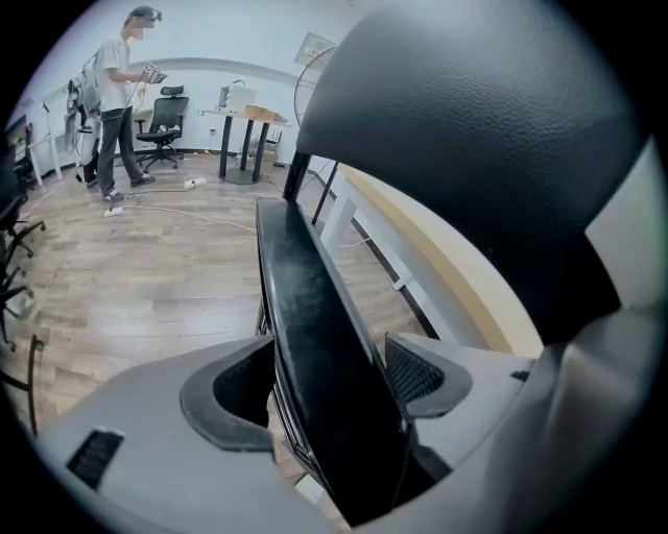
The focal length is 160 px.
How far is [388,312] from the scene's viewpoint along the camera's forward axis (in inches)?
45.41

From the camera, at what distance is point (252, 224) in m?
1.207

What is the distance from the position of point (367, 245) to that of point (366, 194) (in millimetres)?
1433

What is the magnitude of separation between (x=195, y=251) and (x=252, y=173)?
160.0 centimetres

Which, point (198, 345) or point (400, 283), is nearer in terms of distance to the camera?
point (198, 345)

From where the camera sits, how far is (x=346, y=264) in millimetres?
1343

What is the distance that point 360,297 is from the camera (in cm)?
114.5

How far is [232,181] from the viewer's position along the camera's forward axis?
155.1 centimetres

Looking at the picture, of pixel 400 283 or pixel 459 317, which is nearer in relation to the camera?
pixel 459 317

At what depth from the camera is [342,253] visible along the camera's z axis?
1.433 m

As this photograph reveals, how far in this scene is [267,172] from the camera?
2.114 meters

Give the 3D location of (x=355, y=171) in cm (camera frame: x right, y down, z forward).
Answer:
(5.6, -22.0, 34.5)

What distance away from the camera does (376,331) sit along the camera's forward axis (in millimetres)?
989

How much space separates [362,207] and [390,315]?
101.7 centimetres

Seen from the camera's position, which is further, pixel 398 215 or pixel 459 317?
pixel 398 215

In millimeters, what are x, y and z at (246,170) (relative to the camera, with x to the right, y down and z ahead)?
(-1218, -1324, 1901)

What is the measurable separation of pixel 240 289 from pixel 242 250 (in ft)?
1.026

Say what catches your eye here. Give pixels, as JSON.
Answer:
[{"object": "thin black seat panel", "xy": [302, 301]}, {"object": "backrest", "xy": [469, 135]}]
